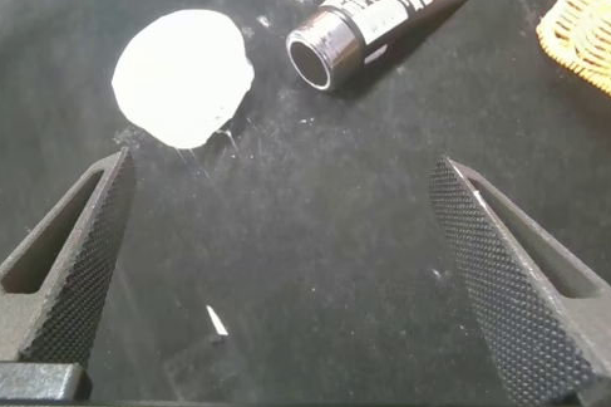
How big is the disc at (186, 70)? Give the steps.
Physical size ≈ 10.6 cm
Edges: (147, 131), (222, 14)
Size in pixels = √((222 − 147)² + (131 − 14)²) = 139 px
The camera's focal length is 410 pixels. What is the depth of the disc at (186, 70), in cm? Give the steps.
Distance from the camera = focal length × physical size ÷ size in pixels = 410 × 10.6 ÷ 139 = 31.3 cm
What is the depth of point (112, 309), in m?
0.289
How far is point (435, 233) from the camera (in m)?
0.237
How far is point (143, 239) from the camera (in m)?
0.300
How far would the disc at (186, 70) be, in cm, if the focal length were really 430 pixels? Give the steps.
Distance from the camera = focal length × physical size ÷ size in pixels = 430 × 10.6 ÷ 139 = 32.8 cm
